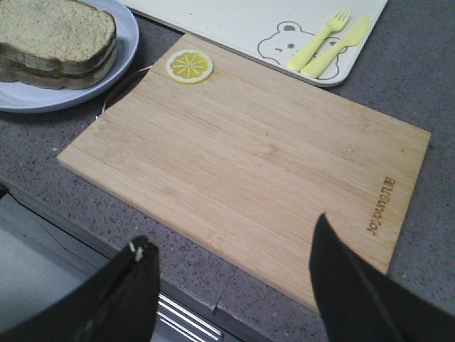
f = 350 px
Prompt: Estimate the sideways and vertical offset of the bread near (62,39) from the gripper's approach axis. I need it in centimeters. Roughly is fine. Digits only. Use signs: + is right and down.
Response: (-19, -6)

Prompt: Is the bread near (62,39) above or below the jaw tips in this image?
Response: above

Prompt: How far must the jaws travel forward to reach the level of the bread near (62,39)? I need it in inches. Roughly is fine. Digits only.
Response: 13

